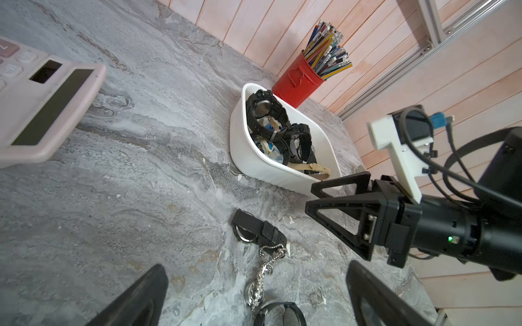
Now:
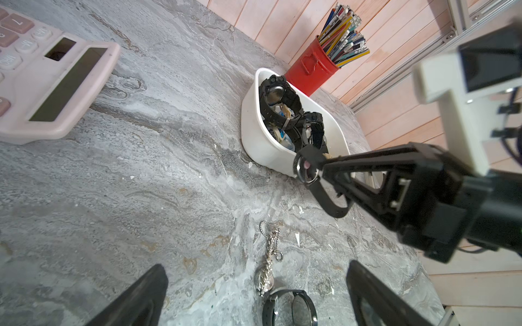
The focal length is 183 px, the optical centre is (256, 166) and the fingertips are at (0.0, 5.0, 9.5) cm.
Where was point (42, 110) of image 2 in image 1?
[25, 134]
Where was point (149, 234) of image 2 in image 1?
[136, 253]
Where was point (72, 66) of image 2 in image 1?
[58, 88]
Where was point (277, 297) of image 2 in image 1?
[267, 311]
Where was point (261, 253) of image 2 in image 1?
[252, 266]
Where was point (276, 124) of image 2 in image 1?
[264, 136]
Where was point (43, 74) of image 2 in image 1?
[27, 97]
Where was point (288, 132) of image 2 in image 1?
[276, 144]
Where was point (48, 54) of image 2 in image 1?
[33, 77]
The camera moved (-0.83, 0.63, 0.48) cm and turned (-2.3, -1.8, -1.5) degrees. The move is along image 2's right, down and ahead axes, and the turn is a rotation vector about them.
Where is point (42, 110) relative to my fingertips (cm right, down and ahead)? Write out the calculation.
In image 1: (25, 134)
Lens distortion: small, but non-square pixels can throw off triangulation
Depth by eye ≈ 13.8 cm
Right of the camera ≈ -16.2 cm
Down from the camera ≈ -4.0 cm
Offset = (right, down, depth) − fingertips = (-16.2, -4.0, 13.8) − (0.0, 5.0, 9.5) = (-16.2, -9.0, 4.3) cm
Between the fingers? no
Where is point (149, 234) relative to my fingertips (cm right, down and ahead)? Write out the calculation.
In image 1: (136, 253)
Lens distortion: small
With the camera's turn undone = (136, 253) rotated by (2.3, 1.8, 1.5) degrees = (144, 240)
Shift in y = 240 − 234 = 6 px, too small to triangulate
Depth by eye ≈ 17.3 cm
Right of the camera ≈ -10.1 cm
Down from the camera ≈ 6.0 cm
Offset = (right, down, depth) − fingertips = (-10.1, 6.0, 17.3) − (0.0, 5.0, 9.5) = (-10.1, 1.0, 7.8) cm
Between the fingers? no
